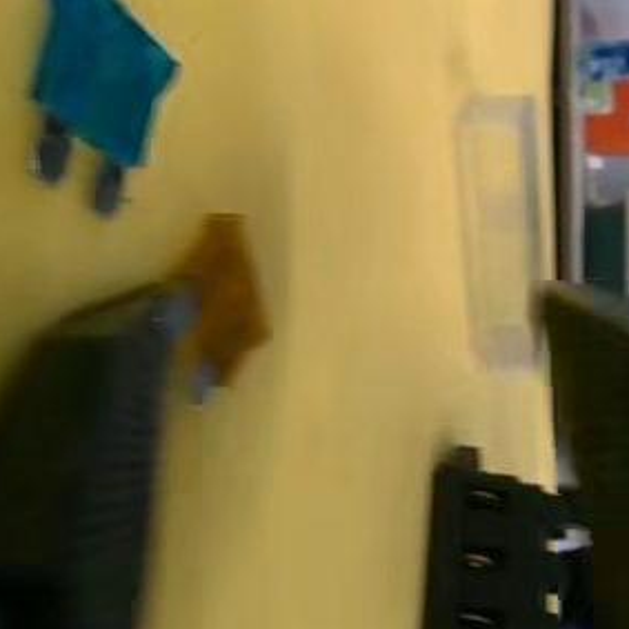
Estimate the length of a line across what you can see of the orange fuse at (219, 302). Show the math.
Physical size ≈ 2.1 cm
Endpoints: (201, 227), (237, 374)
Size in pixels = √((237 − 201)² + (374 − 227)²) = 151 px
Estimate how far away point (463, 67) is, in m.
0.321
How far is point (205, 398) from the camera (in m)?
0.105
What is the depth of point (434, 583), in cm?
23.1
